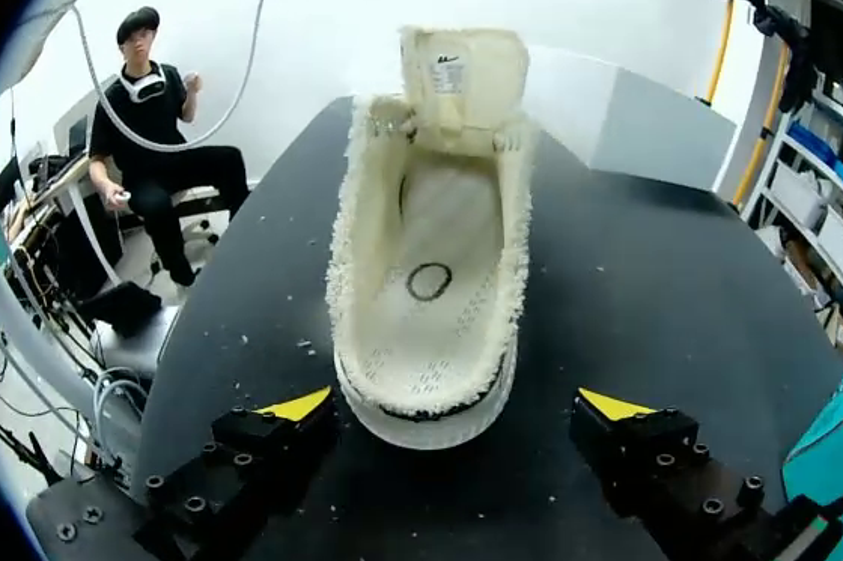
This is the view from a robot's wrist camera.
Before I do anything, I need to know how wide the shoe near (431, 232) is. I need it in mm. Return JSON. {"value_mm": 76}
What is the distance between the camera and the shoe near (431, 232) (mm)? Return JSON. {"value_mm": 207}
